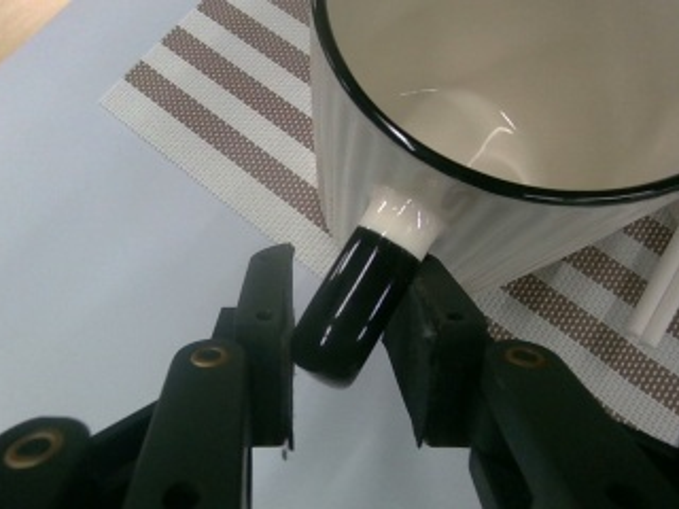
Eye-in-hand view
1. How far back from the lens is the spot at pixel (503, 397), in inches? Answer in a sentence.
The spot at pixel (503, 397) is at a depth of 2.6 in.
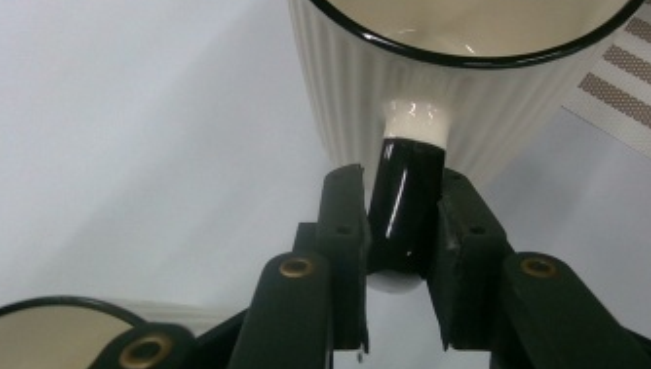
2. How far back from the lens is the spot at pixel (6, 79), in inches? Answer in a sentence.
The spot at pixel (6, 79) is at a depth of 9.9 in.
